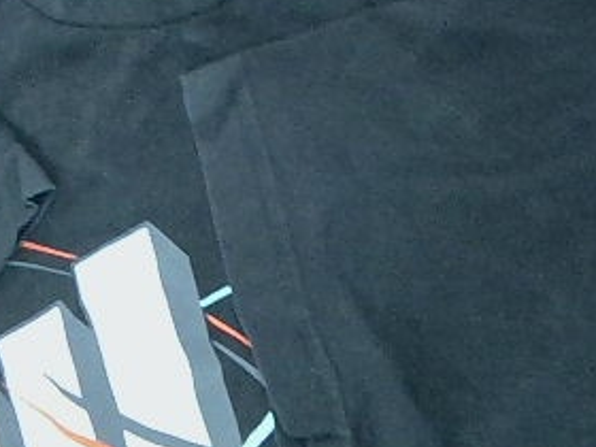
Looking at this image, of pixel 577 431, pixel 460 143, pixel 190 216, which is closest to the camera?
pixel 577 431

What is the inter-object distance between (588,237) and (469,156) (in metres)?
0.047

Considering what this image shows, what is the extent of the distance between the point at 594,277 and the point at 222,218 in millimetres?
128

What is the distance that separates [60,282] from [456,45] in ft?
0.594

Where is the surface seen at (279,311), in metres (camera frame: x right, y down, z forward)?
(-0.006, 0.030, 0.338)

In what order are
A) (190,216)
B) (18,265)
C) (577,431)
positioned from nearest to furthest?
(577,431) < (190,216) < (18,265)

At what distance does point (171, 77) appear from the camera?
37.3 cm

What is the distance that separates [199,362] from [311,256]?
0.212 ft

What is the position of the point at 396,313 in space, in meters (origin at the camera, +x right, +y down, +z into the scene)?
(0.033, 0.030, 0.333)

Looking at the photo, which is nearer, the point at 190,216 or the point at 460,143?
the point at 460,143

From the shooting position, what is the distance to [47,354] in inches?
15.51

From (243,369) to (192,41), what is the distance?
0.124m

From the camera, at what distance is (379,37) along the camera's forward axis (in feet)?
1.119

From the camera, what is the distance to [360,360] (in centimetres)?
33.3

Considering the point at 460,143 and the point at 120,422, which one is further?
the point at 120,422

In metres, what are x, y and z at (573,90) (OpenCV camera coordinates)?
(0.088, -0.043, 0.317)

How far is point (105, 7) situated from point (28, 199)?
0.083 meters

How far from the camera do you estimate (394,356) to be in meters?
0.331

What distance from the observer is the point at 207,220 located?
14.54 inches

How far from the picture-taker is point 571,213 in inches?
12.42

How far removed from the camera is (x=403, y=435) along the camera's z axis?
32.9 centimetres

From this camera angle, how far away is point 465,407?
323 mm

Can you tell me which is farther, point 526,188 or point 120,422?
point 120,422
